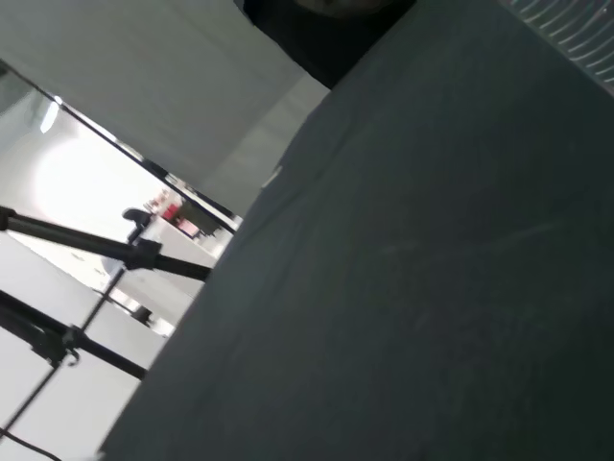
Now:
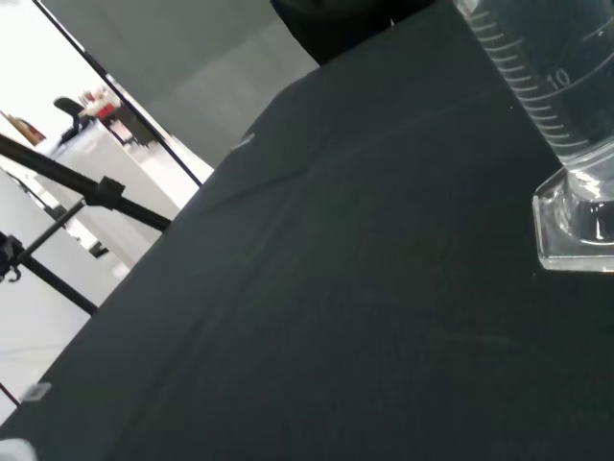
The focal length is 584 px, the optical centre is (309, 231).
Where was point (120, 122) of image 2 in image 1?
[186, 220]
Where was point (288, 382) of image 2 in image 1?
[319, 368]
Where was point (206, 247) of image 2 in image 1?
[241, 275]
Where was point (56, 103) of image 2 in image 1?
[124, 215]
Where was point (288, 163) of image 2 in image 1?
[311, 173]
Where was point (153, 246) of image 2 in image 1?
[198, 295]
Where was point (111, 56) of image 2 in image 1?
[156, 150]
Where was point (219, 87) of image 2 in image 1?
[260, 154]
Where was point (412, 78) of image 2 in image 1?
[419, 49]
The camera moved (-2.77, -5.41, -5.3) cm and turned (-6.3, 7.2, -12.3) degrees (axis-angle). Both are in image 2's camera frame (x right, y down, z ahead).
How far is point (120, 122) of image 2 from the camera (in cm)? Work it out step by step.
In image 1: (186, 220)
Lens distortion: small
Without the rotation = (186, 220) rotated by (6.3, -7.2, 12.3) degrees = (118, 119)
Parallax in y = 119 - 122 = -3 px, too small to triangulate
Depth ≈ 649.5 cm
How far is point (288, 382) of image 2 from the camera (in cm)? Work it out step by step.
In image 1: (319, 368)
Lens distortion: small
Without the rotation = (319, 368) rotated by (6.3, -7.2, 12.3) degrees = (224, 294)
Parallax in y = 294 - 382 = -88 px
Pixels from centre = 294 - 231 = 63 px
Depth = (focal length · move down - pixels from centre · move ahead) / parallax = (584 · (-5.41) - 63 · (-5.3)) / (-88) = (-3159.44 - (-333.9)) / (-88) = -2825.54 / (-88) = 32.1 cm
